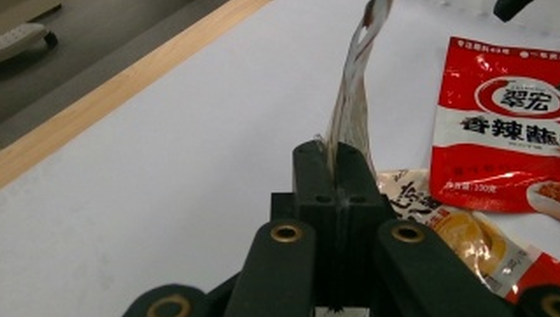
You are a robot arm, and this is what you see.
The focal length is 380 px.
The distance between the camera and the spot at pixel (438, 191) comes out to thirty-one centimetres.
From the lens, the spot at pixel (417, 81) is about forty-one centimetres away.
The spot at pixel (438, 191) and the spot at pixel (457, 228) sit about three centimetres from each other.
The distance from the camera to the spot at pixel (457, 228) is twenty-nine centimetres.
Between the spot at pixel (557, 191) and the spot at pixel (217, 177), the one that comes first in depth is the spot at pixel (557, 191).
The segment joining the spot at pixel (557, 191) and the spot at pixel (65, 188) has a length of forty-four centimetres.
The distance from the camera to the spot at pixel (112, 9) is one hundred eighty-three centimetres.
